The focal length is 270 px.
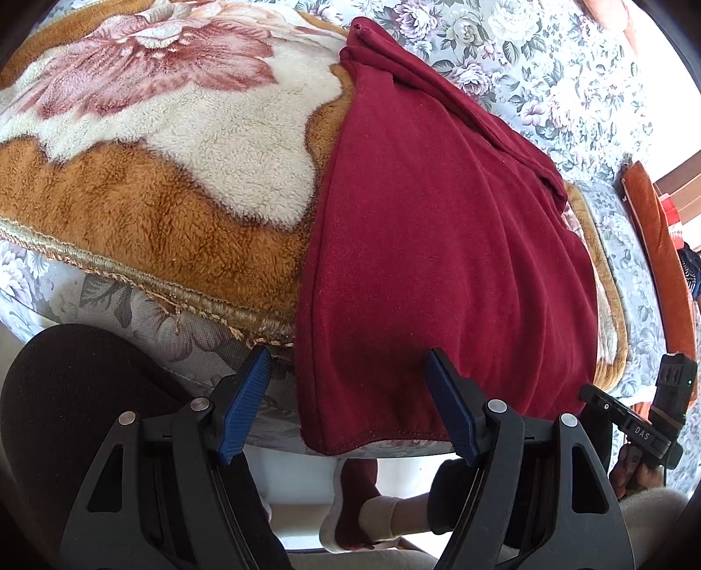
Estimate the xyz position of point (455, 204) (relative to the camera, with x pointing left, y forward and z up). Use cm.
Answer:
(-6.7, 15.3, 5.1)

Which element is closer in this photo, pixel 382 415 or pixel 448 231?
pixel 382 415

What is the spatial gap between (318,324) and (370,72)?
0.776 ft

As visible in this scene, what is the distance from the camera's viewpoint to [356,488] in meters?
0.435

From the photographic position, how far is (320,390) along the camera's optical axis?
106 mm

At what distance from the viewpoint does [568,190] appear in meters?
0.437

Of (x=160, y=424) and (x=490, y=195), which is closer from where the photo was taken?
(x=160, y=424)

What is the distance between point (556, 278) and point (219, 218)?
10.77 inches

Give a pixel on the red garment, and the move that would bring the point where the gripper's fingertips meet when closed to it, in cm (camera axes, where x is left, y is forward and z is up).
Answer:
(438, 246), offset (-4.9, 0.6, 5.6)

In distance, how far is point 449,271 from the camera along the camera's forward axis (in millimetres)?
133

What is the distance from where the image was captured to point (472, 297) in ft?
0.452

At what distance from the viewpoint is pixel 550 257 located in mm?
205

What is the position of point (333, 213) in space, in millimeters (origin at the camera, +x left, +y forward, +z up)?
(6, 118, 33)

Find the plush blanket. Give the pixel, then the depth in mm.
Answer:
(154, 184), 87 mm

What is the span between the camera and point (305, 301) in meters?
0.108

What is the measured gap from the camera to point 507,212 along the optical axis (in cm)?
19.0

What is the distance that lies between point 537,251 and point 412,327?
173 mm

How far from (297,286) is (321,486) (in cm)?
53.3

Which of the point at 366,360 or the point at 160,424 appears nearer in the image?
the point at 160,424
